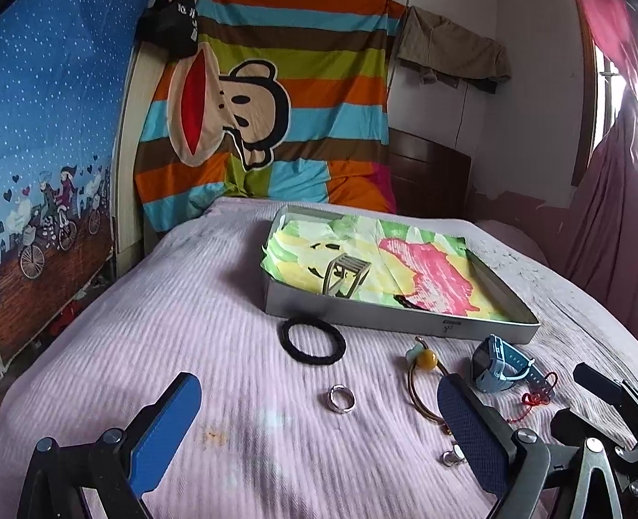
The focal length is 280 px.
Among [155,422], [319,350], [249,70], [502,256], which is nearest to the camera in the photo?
[155,422]

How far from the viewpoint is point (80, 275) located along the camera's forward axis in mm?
741

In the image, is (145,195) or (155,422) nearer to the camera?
(155,422)

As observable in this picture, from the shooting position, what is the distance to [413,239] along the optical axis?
1.550 ft

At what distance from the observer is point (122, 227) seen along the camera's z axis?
1088 millimetres

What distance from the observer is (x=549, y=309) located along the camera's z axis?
13.93 inches

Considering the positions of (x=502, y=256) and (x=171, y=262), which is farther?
(x=502, y=256)

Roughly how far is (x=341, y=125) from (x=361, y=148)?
0.166 m

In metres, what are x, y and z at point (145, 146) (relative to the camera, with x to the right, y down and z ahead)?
(-0.807, -0.559, 1.087)

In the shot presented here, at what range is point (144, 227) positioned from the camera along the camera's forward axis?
1223 mm

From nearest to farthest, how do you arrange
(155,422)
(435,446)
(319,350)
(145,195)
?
(155,422), (435,446), (319,350), (145,195)

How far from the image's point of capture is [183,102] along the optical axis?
3.640 feet

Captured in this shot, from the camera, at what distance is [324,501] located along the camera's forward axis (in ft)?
0.328

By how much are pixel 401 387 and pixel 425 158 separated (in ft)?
5.709

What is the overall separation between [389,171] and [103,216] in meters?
1.482

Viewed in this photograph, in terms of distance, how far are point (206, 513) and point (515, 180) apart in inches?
70.60

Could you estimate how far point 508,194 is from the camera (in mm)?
1358

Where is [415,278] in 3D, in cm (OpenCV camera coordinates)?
(13.6, 2.5, 38.3)

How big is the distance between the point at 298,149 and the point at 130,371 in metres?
1.394

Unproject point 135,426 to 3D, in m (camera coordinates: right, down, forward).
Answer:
(-0.056, 0.048, 0.061)

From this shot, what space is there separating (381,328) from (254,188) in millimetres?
1125

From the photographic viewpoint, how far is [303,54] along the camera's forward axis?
1.334 metres

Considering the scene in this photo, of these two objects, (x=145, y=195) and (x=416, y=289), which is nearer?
(x=416, y=289)
